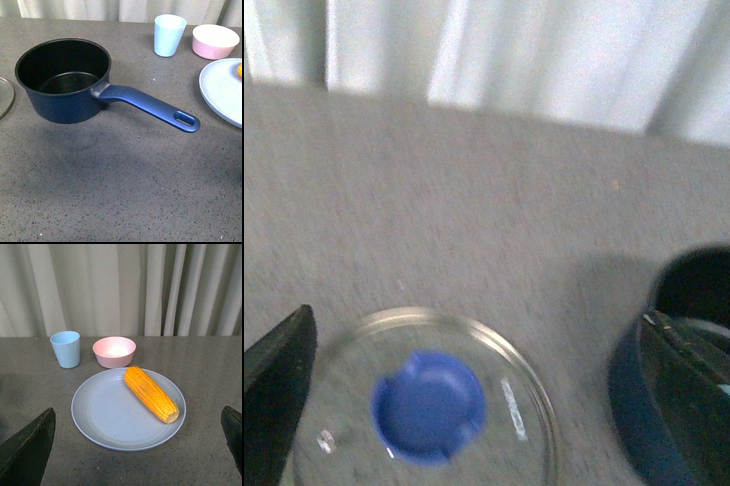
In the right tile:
- distance from camera to the lid @ 435,401: 237 mm.
- gripper line-up move for the lid @ 435,401: Left by 7 mm, down by 129 mm.
